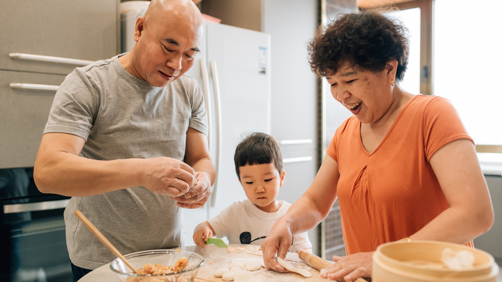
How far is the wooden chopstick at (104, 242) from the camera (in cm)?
72.6
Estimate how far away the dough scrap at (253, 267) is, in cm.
93.3
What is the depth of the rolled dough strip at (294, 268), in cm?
88.5
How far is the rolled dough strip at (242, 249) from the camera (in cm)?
110.9
